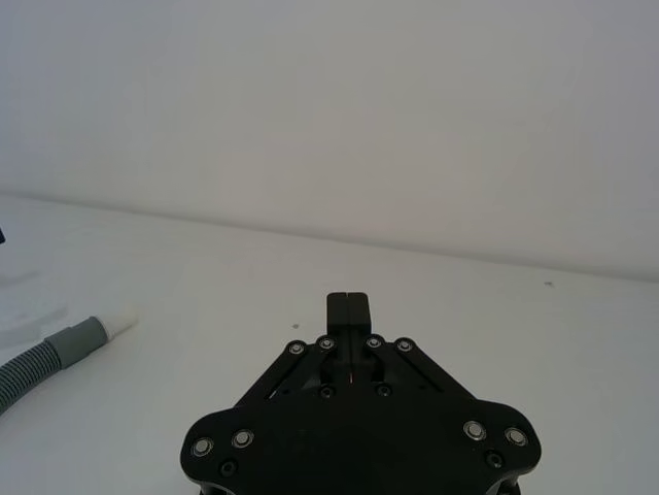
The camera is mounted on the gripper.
Operator: Range to the point at (197, 404)? I need it in millimetres.
Robot: 290 mm
Operator: Is the point at (400, 59) out past 600 mm from the camera?
Robot: No
Operator: How far off is the point at (456, 251) from whoever took this picture? I need it in millimetres.
Robot: 495 mm
Operator: I'm trying to figure out if the point at (435, 474) or the point at (406, 400) is closer to the camera. Which?
Robot: The point at (435, 474)
Operator: quick q: the point at (80, 344) under 700 mm from the cam?
Robot: Yes
Operator: What distance is there between the point at (80, 344) and the point at (532, 237)? I need it in millimetres.
Robot: 463 mm
